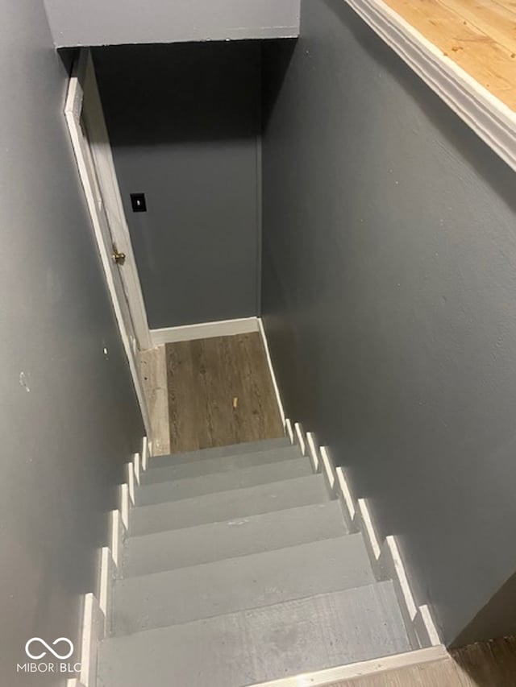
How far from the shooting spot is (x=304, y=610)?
4.78 ft

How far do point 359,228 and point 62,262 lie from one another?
0.85 metres

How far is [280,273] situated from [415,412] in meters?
1.67

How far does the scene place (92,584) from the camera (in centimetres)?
151

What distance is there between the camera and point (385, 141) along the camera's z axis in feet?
3.75

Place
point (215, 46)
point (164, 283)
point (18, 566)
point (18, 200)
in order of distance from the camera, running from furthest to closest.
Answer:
point (164, 283), point (215, 46), point (18, 200), point (18, 566)

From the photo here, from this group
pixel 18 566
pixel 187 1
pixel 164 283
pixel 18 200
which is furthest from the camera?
pixel 164 283

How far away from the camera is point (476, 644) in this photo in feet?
4.04

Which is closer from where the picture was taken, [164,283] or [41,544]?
[41,544]

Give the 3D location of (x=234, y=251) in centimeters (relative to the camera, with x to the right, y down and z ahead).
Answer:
(-15, -58, 330)

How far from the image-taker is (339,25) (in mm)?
1367

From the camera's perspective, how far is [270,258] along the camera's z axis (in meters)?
2.97

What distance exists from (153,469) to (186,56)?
6.59 feet

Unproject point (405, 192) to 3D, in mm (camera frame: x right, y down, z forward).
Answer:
(300, -307, 1063)

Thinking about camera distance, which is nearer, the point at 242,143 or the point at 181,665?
the point at 181,665

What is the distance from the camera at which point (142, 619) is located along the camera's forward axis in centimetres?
158

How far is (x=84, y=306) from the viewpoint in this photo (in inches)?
68.3

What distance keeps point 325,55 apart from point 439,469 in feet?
3.88

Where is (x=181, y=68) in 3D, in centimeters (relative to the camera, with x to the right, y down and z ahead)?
(-36, -131, 249)

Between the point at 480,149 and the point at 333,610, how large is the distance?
1.24 metres

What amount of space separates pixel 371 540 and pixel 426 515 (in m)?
0.49

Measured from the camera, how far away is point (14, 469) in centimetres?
99

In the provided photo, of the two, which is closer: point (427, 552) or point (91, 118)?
point (427, 552)
